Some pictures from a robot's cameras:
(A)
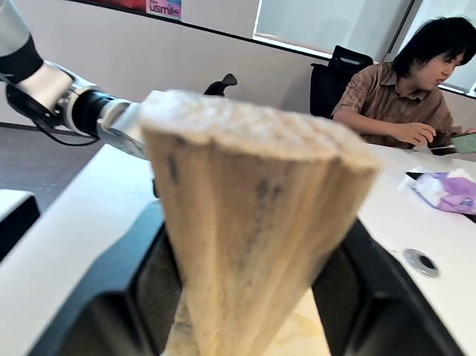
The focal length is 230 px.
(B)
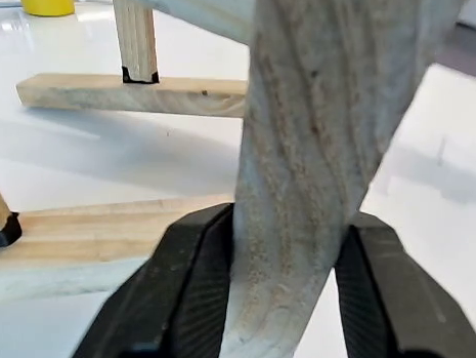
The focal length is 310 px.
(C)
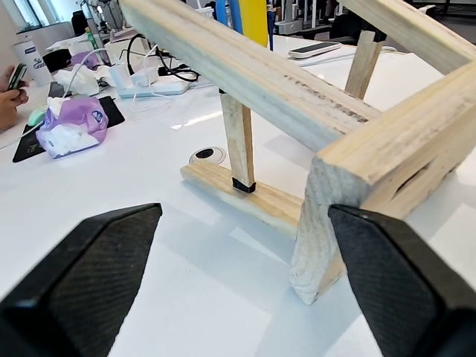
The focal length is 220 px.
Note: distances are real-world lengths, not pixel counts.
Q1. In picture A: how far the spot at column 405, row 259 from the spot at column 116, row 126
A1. ~42.8 cm

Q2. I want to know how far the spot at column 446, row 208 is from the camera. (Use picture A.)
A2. It's 45.6 cm away.

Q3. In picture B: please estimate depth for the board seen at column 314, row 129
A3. I'd say 6.4 cm.

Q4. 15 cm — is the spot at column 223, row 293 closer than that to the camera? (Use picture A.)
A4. Yep.

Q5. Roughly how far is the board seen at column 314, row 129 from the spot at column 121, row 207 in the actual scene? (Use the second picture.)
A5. It's about 8.8 cm.

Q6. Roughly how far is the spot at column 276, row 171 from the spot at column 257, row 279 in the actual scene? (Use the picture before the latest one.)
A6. They're about 3.5 cm apart.

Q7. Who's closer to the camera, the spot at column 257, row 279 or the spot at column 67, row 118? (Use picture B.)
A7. Going with the spot at column 257, row 279.

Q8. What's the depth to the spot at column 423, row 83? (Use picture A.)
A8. The spot at column 423, row 83 sits about 87.7 cm away.

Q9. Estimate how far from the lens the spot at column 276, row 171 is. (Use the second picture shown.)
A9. Approximately 6.9 cm.

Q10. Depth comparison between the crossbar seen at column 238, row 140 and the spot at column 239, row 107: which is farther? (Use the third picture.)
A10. The crossbar seen at column 238, row 140 is the more distant one.

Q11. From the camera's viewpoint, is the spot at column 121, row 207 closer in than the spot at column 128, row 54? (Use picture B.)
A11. Yep.

